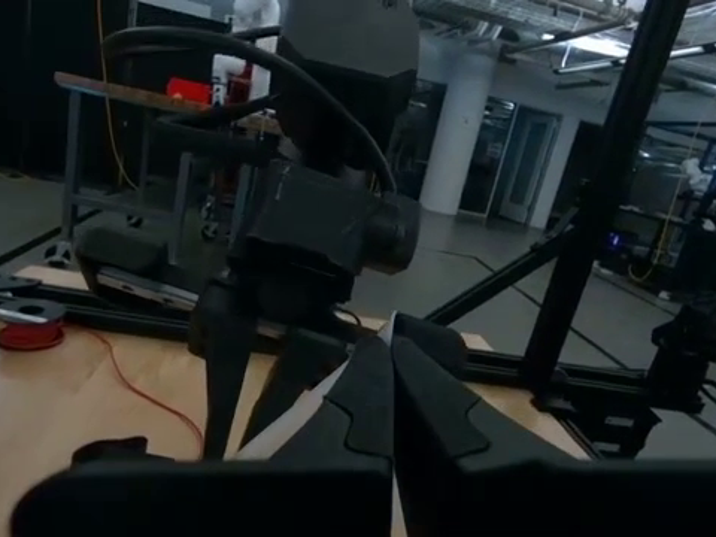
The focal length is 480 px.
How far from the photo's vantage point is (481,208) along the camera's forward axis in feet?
18.441

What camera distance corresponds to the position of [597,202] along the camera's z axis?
60.6 cm

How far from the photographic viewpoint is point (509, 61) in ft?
16.945

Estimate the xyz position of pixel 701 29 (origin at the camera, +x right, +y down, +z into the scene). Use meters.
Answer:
(2.929, -2.039, 4.169)

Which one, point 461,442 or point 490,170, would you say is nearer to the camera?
point 461,442

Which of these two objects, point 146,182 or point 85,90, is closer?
point 85,90

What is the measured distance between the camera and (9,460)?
35.4 cm

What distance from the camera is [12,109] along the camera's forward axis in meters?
4.012

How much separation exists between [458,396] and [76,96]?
2853 millimetres

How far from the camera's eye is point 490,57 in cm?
513.8

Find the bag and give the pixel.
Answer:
(311, 410)

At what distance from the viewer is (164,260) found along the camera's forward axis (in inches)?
8.95

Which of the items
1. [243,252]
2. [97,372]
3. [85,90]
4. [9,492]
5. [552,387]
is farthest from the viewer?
[85,90]

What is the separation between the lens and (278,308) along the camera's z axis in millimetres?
226

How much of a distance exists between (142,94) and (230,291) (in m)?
2.561

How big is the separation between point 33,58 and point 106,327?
178.74 inches

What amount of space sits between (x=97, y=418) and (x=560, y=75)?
5771 millimetres

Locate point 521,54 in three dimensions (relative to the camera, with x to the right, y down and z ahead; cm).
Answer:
(172.9, -226.5, 514.9)
